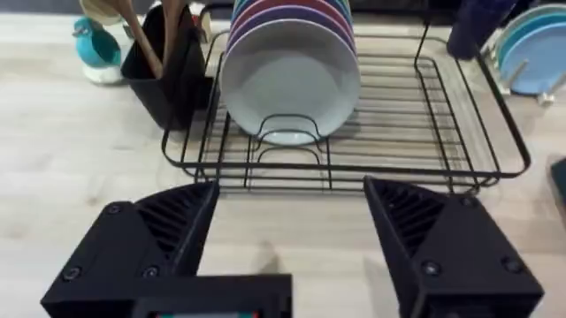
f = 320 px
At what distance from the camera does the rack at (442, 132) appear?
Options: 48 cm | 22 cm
48 cm

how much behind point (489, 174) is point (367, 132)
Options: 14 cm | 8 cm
14 cm

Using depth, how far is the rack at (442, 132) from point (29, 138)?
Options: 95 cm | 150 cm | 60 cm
60 cm

